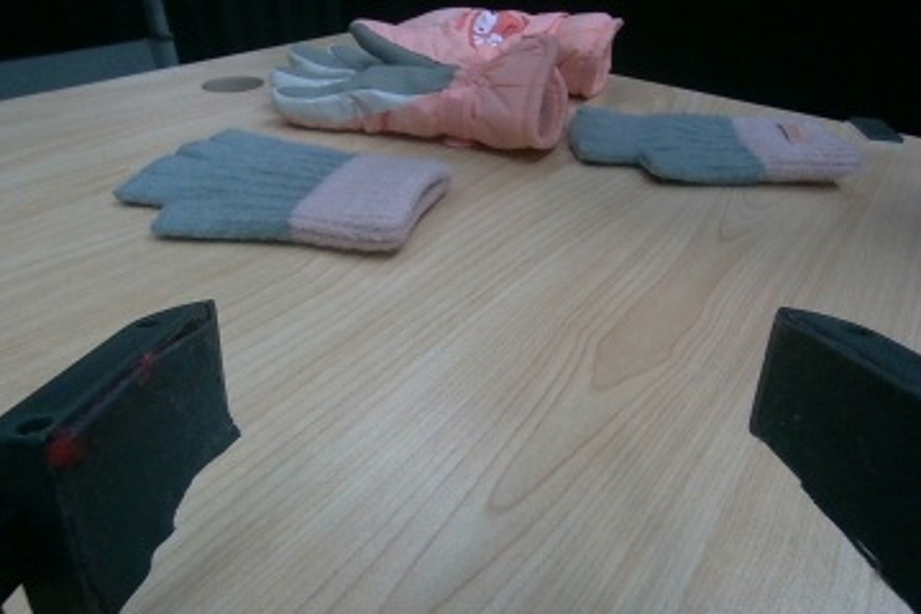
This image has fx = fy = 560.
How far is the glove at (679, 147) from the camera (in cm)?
31.0
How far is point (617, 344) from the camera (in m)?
0.200
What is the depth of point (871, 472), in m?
0.070
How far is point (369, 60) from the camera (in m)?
0.388
